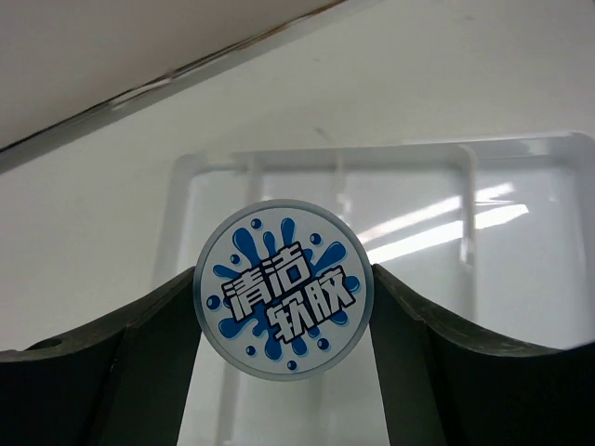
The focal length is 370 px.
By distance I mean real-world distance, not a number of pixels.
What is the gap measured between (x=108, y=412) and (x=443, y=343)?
6.7 centimetres

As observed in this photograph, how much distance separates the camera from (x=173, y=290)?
11.3 cm

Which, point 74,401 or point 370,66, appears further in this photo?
point 370,66

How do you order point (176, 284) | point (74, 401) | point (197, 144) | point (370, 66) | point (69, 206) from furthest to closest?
point (69, 206) > point (197, 144) > point (370, 66) > point (176, 284) > point (74, 401)

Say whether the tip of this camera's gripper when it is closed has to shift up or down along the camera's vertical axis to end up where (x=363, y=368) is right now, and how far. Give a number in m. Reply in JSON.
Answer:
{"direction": "down", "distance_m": 0.093}

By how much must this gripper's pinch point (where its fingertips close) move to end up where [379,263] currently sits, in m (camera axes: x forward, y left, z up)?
(0.156, -0.072, -0.012)

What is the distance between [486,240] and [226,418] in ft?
0.847

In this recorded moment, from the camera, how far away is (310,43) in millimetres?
384

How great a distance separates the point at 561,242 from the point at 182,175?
13.55 inches

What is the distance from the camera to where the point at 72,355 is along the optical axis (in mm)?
63

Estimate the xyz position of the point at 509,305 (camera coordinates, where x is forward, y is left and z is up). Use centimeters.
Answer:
(27.2, -15.7, -5.9)

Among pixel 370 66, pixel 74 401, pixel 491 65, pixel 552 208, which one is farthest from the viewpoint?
pixel 370 66

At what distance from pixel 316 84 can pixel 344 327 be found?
302 millimetres

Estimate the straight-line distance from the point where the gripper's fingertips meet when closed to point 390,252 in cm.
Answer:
17.5

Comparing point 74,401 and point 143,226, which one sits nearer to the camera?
point 74,401

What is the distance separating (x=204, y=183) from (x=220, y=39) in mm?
175

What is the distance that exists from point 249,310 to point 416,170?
234 mm

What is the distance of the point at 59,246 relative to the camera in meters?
0.403

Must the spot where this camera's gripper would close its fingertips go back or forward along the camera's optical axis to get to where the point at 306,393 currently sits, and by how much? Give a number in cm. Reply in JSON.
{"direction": "forward", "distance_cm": 14.5}

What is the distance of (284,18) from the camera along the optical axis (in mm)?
410

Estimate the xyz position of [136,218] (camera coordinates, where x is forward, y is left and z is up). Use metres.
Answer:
(0.385, 0.172, 0.007)

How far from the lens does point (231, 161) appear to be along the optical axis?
13.99 inches

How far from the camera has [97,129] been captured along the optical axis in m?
0.435

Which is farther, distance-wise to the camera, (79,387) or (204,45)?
(204,45)

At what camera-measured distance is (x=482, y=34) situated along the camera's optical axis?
0.336 metres

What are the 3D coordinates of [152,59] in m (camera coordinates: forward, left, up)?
(0.415, 0.168, 0.189)

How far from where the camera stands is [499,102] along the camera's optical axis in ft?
1.037
